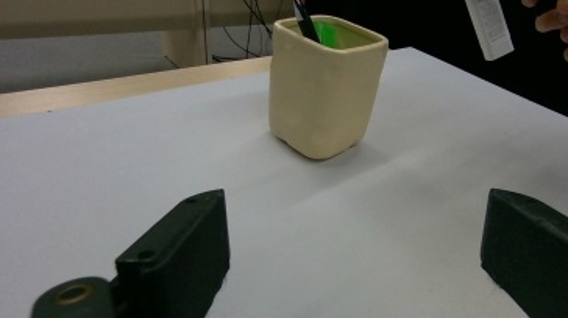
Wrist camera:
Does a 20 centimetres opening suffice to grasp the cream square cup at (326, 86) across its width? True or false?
true
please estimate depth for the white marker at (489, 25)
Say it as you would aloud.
twenty-seven centimetres
